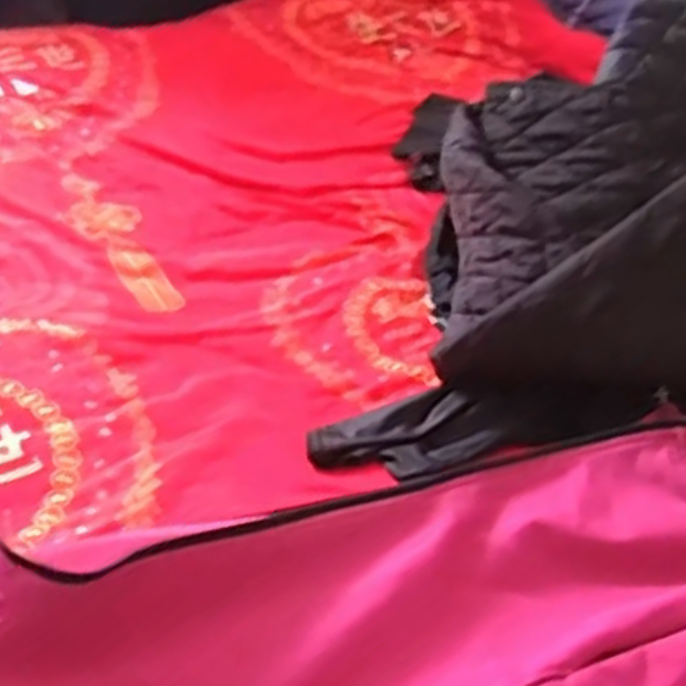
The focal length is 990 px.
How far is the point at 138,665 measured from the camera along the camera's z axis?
531 millimetres

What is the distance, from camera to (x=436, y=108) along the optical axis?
1.348m

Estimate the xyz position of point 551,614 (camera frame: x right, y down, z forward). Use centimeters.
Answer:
(13.5, 17.7, 62.0)

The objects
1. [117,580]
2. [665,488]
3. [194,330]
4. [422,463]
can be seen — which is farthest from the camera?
[194,330]

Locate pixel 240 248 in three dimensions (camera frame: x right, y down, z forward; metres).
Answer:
(-0.106, -0.099, 1.097)

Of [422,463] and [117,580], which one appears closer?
[117,580]

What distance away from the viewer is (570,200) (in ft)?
2.785

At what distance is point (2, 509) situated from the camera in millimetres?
777

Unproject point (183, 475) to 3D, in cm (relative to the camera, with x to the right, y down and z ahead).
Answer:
(-12.4, 10.6, 79.6)

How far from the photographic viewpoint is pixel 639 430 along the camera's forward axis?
718 millimetres

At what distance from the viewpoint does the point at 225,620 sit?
1.840ft

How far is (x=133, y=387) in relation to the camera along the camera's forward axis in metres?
0.894

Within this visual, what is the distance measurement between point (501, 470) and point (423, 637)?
0.148m

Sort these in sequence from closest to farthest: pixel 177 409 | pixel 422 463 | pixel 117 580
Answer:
pixel 117 580 < pixel 422 463 < pixel 177 409

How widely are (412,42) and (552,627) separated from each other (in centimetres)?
109.8

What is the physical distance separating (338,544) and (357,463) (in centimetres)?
15.9

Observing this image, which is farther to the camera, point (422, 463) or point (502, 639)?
point (422, 463)

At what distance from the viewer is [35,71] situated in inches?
51.62

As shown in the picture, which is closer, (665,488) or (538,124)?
(665,488)

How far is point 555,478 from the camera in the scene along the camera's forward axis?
687 mm

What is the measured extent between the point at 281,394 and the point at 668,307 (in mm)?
342

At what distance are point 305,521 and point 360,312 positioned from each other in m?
0.415

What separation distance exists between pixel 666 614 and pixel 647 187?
405 millimetres
